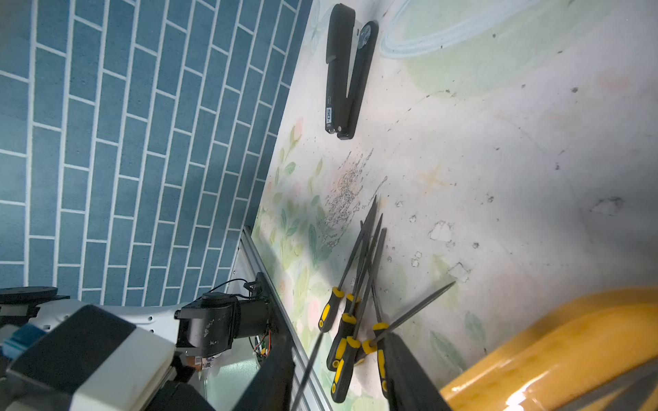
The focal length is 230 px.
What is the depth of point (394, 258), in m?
0.25
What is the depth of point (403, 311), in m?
0.23
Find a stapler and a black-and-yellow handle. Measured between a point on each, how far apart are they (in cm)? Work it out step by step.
Stapler: at (350, 41), depth: about 30.5 cm
Black-and-yellow handle: at (330, 311), depth: about 29.8 cm
Gap across the image: about 33.0 cm
Depth gap = 30.5 - 29.8 = 0.7 cm
Total distance = sqrt(gap across the image^2 + depth gap^2) = sqrt(33.0^2 + 0.7^2) = 33.0 cm
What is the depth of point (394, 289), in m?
0.24
